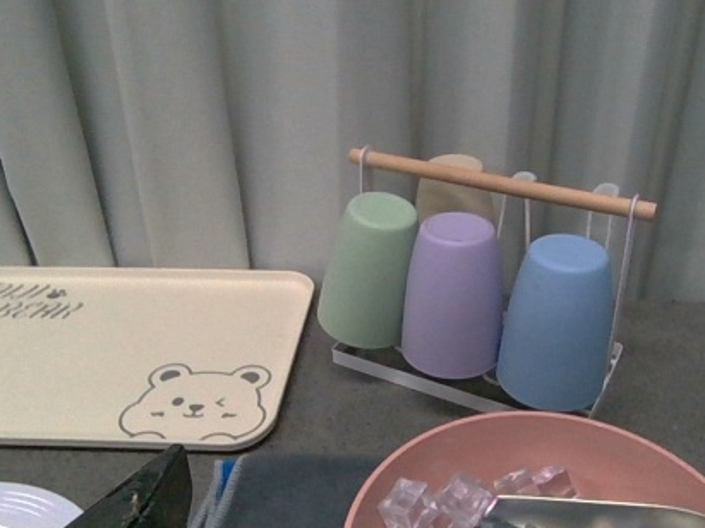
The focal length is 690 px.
Please tell me the depth of the spot at (x=302, y=120) as seen from the camera.
Answer:
Approximately 66.1 cm.
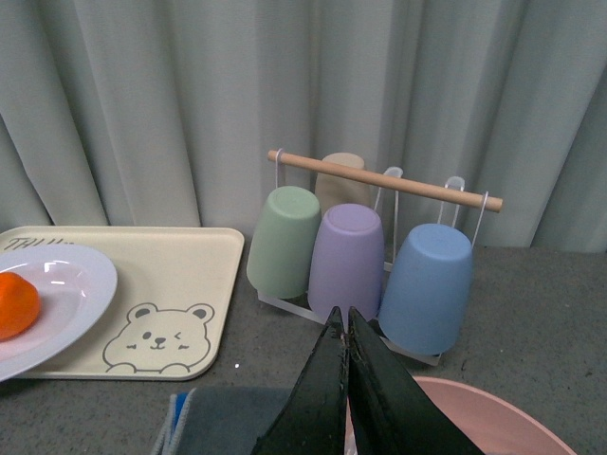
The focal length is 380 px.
Please tell me the depth of the spot at (x=188, y=290) as seen from the camera.
Answer:
Approximately 49.9 cm.
